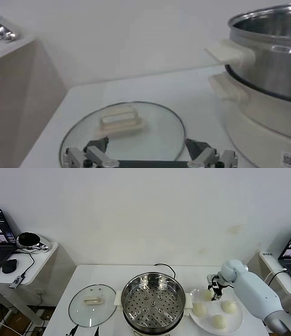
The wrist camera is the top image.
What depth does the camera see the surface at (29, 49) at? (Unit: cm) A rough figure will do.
68 cm
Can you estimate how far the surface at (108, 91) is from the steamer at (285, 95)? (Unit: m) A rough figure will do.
0.50 m
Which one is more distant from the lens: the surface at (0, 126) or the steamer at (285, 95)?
the surface at (0, 126)
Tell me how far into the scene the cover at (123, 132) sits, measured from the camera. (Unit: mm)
458 mm
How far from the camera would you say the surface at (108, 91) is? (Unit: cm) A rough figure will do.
65 cm
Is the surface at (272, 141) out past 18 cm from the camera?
yep
